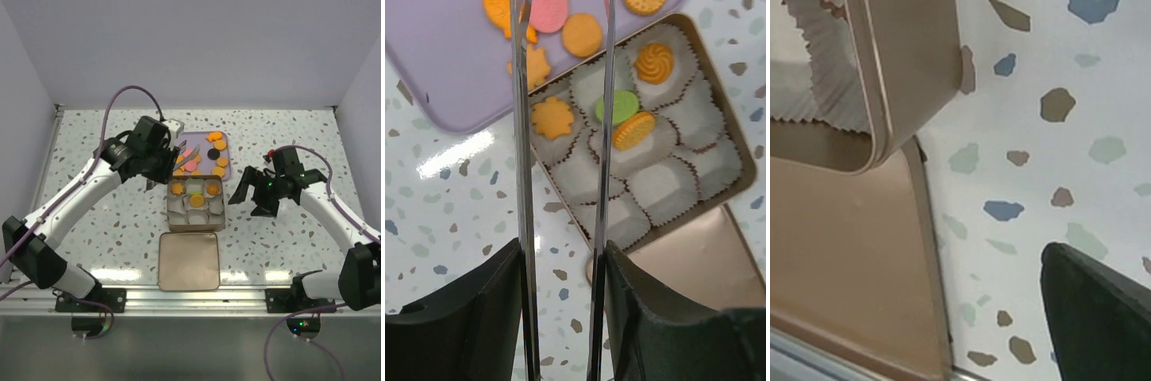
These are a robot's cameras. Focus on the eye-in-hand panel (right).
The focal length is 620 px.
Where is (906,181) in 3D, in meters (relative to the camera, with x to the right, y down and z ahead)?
(-0.026, -0.005, 0.296)

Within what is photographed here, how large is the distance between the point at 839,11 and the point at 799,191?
0.466 ft

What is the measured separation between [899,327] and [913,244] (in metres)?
0.073

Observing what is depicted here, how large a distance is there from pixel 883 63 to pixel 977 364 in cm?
21.1

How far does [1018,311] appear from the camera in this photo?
0.313 m

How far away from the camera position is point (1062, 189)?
259 millimetres

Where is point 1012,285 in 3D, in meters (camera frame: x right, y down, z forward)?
(0.024, 0.046, 0.305)

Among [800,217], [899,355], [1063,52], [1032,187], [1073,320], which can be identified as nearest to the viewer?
[1073,320]

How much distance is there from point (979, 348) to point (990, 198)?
10.5cm

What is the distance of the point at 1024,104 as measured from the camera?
24.5cm

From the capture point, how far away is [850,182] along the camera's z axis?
1.041ft

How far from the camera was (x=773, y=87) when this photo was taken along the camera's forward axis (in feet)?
0.953

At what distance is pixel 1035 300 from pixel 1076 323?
17.7 centimetres

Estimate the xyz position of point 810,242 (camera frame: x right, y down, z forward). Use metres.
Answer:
(-0.092, 0.031, 0.367)

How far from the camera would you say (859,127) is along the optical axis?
25.4 cm

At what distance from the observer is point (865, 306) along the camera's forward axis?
1.228 ft

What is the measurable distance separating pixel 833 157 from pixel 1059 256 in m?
0.126

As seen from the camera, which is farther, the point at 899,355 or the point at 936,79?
the point at 899,355

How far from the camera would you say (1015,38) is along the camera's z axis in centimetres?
23.1

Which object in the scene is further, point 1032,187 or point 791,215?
point 791,215

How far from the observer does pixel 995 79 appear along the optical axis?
9.64 inches

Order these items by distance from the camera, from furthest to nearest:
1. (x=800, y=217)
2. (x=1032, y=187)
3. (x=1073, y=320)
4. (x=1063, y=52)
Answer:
(x=800, y=217)
(x=1032, y=187)
(x=1063, y=52)
(x=1073, y=320)

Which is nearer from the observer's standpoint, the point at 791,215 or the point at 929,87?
the point at 929,87
